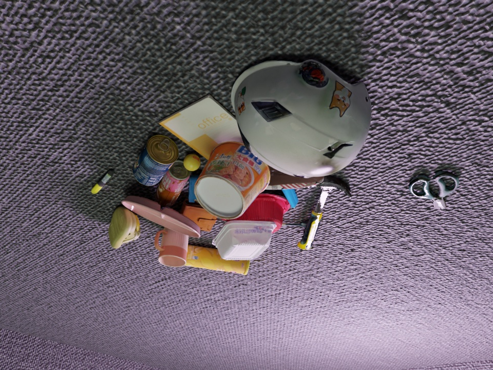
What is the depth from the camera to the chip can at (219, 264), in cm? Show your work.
Edge pixels: (187, 255), (249, 264)
Physical size parallel to the image plane: about 20.4 cm
Size in the image = sqrt((249 - 187)^2 + (264 - 255)^2) = 63 px
Focal length: about 470 px
Distance from the camera = focal length * physical size / size in the image = 470 * 20.4 / 63 = 152.2 cm
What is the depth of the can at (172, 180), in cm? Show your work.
Edge pixels: (184, 166), (159, 203)
Physical size parallel to the image plane: about 11.1 cm
Size in the image = sqrt((184 - 159)^2 + (203 - 166)^2) = 45 px
Distance from the camera = focal length * physical size / size in the image = 470 * 11.1 / 45 = 115.9 cm
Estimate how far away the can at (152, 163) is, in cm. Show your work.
Edge pixels: (169, 137), (142, 184)
Physical size parallel to the image plane: about 12.4 cm
Size in the image = sqrt((169 - 142)^2 + (184 - 137)^2) = 54 px
Distance from the camera = focal length * physical size / size in the image = 470 * 12.4 / 54 = 107.9 cm
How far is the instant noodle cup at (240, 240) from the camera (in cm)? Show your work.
Edge pixels: (213, 239), (270, 241)
Physical size parallel to the image plane: about 15.1 cm
Size in the image = sqrt((270 - 213)^2 + (241 - 239)^2) = 57 px
Distance from the camera = focal length * physical size / size in the image = 470 * 15.1 / 57 = 124.5 cm
